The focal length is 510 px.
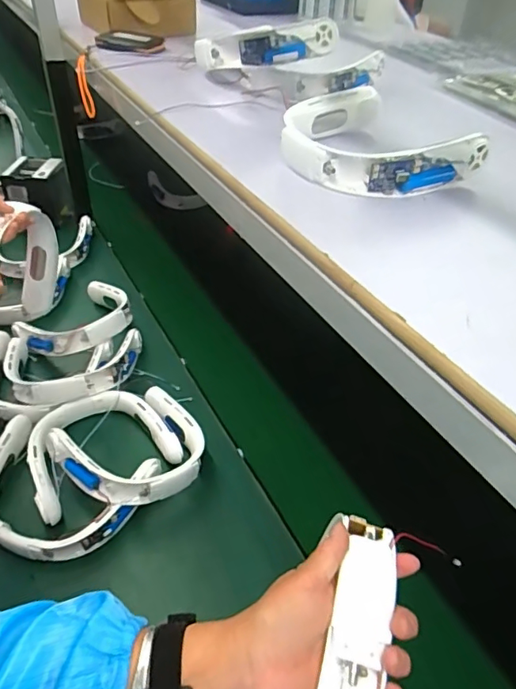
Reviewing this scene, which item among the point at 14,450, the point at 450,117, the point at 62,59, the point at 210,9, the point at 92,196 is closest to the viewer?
the point at 450,117

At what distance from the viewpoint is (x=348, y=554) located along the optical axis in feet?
1.258

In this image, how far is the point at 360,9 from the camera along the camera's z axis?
1.151 m

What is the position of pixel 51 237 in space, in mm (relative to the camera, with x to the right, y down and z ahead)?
(-336, -174, 831)

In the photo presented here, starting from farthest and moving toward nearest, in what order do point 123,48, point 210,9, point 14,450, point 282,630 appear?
point 210,9, point 123,48, point 14,450, point 282,630

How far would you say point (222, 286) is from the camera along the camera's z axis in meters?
1.240

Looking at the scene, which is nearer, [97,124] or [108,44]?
[108,44]

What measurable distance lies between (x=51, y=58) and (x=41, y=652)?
111.5 cm

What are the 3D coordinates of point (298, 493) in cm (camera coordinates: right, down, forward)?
(7.4, 27.0, 92.2)

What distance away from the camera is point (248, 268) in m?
1.247

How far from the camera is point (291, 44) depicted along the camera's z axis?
73.8cm

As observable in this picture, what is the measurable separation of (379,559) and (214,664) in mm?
140

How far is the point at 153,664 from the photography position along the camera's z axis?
34.5 cm

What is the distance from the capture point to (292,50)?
0.743m

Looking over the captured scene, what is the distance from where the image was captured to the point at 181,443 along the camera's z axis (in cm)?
84.6

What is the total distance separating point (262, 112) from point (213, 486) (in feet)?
1.934

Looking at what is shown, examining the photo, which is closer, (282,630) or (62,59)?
(282,630)

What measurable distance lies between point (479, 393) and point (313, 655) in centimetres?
20.9

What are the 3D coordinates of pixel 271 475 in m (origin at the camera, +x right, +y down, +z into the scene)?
(0.024, 0.245, 0.952)

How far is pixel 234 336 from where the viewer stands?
1.117m

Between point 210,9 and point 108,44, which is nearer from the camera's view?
point 108,44

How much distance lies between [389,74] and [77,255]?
807mm

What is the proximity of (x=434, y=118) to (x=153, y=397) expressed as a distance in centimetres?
62.3
